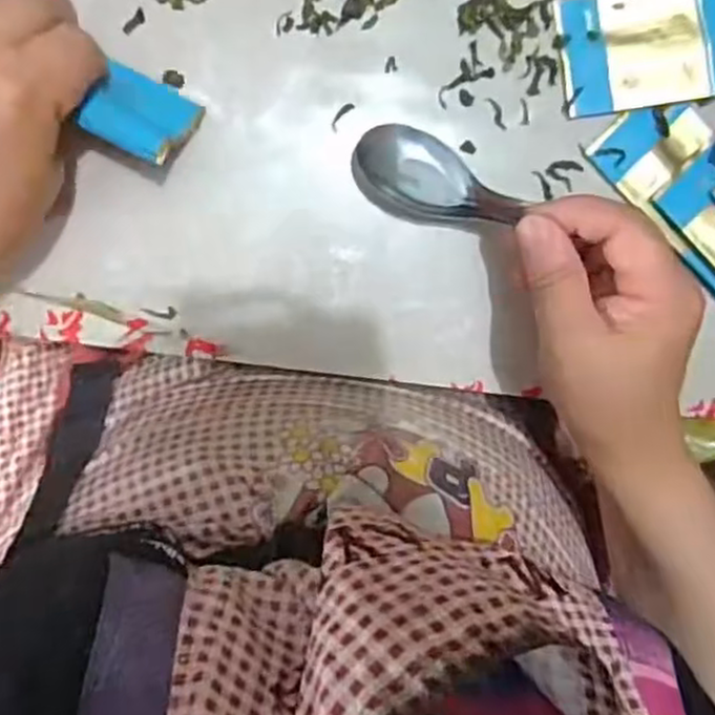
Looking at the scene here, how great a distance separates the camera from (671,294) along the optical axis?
0.296 meters

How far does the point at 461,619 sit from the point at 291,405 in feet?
0.521

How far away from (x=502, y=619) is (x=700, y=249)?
23.3 centimetres

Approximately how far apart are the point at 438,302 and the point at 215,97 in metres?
0.140

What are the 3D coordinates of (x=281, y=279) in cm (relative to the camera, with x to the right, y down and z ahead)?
(-3.5, -3.7, 35.7)

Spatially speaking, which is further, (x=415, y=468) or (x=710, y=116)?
(x=710, y=116)

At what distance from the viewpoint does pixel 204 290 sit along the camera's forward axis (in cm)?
35.5

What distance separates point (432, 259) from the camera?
0.359 m

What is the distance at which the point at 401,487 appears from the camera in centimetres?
31.5

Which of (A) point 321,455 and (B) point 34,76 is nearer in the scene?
(B) point 34,76

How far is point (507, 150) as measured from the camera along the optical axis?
35.5cm

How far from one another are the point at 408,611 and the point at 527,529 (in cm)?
15.2

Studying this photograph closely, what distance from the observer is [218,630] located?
0.795ft

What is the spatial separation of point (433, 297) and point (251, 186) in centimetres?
10.0

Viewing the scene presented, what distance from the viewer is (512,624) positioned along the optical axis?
206 mm

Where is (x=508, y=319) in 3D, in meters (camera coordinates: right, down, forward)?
(0.073, -0.019, 0.368)

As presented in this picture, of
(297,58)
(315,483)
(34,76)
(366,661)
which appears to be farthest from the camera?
(297,58)

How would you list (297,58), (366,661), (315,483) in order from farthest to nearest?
1. (297,58)
2. (315,483)
3. (366,661)

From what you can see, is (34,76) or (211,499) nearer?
(34,76)

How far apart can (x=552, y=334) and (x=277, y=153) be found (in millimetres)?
149

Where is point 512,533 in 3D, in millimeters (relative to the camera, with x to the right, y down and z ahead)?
(68, 77, 337)

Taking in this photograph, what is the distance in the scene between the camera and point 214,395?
35.8 cm

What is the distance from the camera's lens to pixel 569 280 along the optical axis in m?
0.308
